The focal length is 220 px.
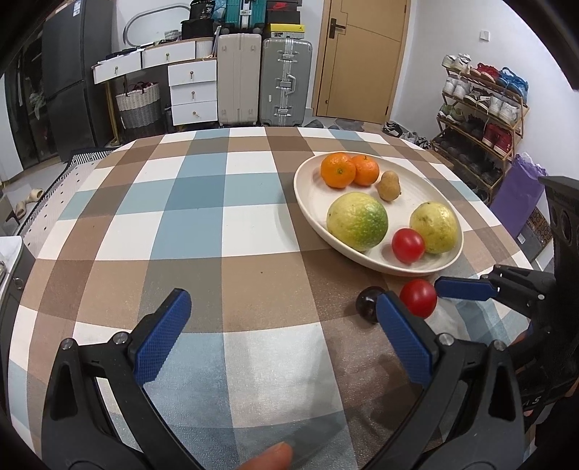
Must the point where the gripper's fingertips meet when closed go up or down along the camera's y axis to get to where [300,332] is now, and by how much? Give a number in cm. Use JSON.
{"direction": "down", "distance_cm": 5.0}

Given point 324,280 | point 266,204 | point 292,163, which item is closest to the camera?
point 324,280

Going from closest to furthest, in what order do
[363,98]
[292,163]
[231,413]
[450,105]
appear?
1. [231,413]
2. [292,163]
3. [450,105]
4. [363,98]

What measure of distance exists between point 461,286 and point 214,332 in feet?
0.754

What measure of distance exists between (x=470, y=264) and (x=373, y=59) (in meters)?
2.677

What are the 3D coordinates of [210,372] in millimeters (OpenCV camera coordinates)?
(-54, 108, 133)

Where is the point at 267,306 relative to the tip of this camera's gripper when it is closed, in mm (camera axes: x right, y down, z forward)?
(-13, 33, 50)

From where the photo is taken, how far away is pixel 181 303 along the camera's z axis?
0.310 ft

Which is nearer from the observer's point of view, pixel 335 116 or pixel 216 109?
pixel 216 109

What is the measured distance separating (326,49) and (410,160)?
218.4 centimetres

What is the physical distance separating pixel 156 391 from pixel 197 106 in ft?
6.482

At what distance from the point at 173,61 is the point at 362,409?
2.056 m

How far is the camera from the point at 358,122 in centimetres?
240.1

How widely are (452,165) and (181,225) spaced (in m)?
2.006

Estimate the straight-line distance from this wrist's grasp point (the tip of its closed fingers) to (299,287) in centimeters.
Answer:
7.1

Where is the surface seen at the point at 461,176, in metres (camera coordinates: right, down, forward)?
(1.527, -0.432, 1.419)

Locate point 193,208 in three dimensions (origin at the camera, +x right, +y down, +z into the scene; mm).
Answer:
(-113, -24, 263)

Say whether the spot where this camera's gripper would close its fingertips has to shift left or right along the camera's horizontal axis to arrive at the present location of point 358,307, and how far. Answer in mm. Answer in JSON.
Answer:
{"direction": "right", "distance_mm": 63}

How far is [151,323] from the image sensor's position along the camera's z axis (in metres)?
0.068

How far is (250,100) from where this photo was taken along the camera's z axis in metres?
1.616

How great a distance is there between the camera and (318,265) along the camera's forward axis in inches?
8.56

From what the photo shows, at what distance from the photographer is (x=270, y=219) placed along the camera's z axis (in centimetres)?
26.0

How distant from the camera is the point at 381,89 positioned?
7.039ft

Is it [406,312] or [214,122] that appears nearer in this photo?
[406,312]

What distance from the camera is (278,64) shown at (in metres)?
1.388

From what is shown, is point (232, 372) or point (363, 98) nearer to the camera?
point (232, 372)

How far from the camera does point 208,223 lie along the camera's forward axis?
0.805 ft
